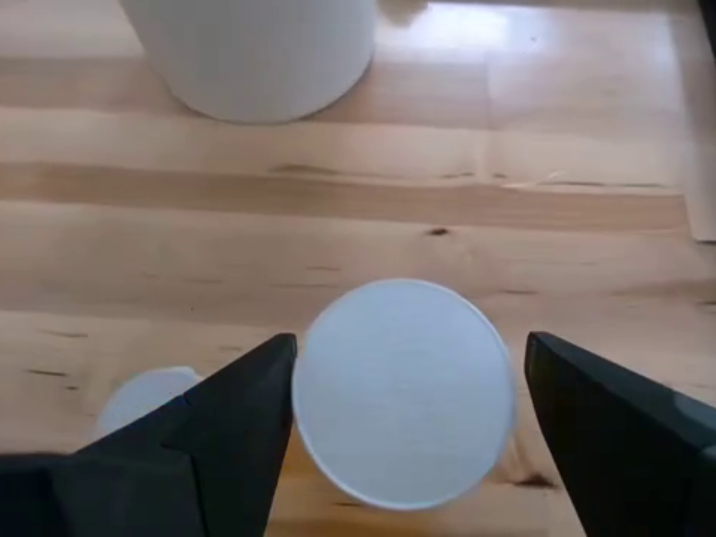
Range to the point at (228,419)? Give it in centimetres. 7 cm.
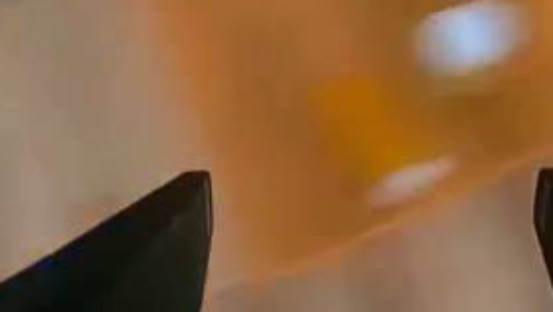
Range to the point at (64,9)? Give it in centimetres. 33 cm.
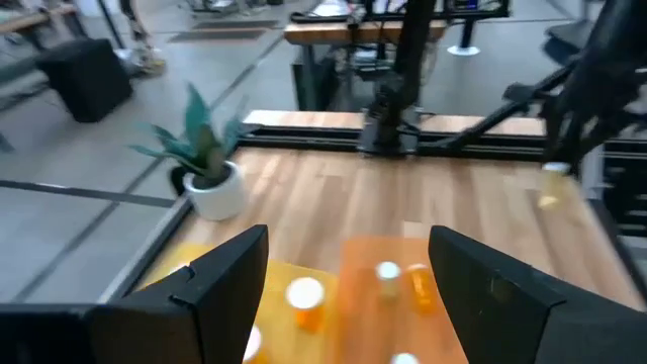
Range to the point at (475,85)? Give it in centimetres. 278 cm.
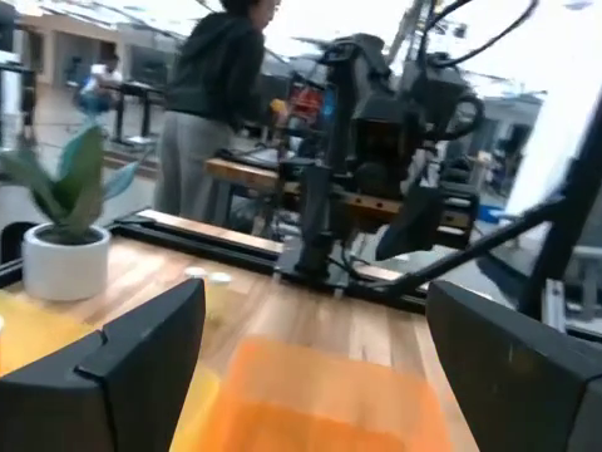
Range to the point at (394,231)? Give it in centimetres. 36 cm.
